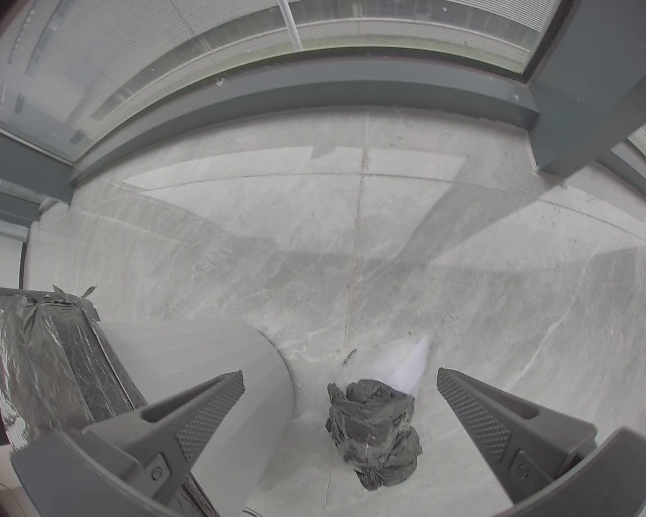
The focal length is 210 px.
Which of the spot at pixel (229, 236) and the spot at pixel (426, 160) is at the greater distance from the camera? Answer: The farther one is the spot at pixel (229, 236).
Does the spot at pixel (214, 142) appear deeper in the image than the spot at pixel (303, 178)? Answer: Yes
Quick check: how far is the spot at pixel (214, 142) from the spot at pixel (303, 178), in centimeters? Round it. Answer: They're about 20 cm apart.
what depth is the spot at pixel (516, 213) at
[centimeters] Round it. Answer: Maybe 20 cm.
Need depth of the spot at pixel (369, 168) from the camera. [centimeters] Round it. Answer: That's 25 cm.
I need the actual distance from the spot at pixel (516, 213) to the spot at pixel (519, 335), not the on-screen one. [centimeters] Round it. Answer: It comes to 16 cm.
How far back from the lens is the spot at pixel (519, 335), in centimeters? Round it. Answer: It's about 18 cm away.
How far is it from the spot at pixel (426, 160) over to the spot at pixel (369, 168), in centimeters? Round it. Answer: It's about 8 cm.
